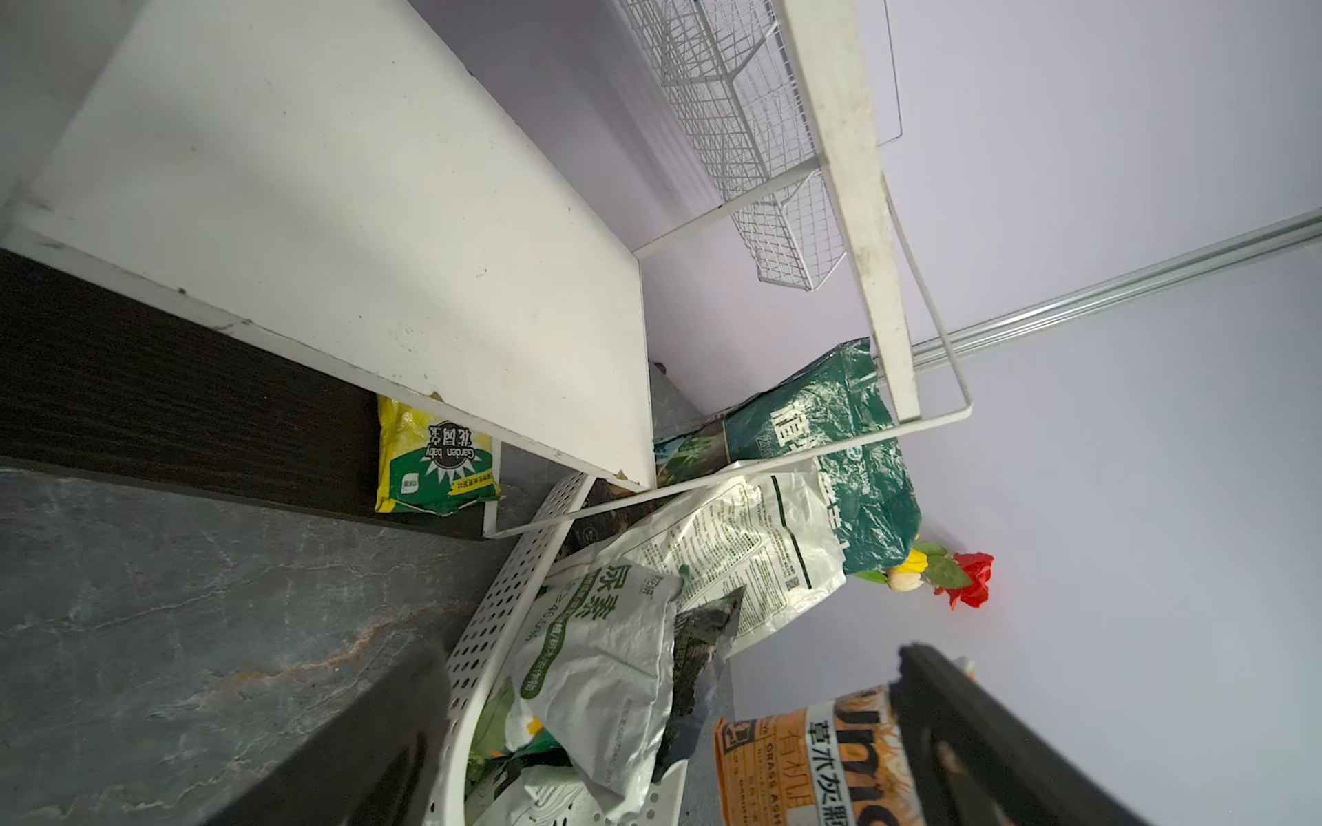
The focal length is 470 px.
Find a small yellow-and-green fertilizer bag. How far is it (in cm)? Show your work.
Pixel: (438, 477)
Edge pixels: (380, 454), (492, 458)
Span in the image = sqrt((492 - 380)^2 + (458 - 454)^2) = 112 px
Actual span ≈ 8.8 cm
Distance = focal length * actual span / span in the image = 470 * 8.8 / 112 = 36.9 cm
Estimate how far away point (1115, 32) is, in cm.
46.8
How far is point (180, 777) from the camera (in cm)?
21.6
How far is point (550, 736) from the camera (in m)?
0.253
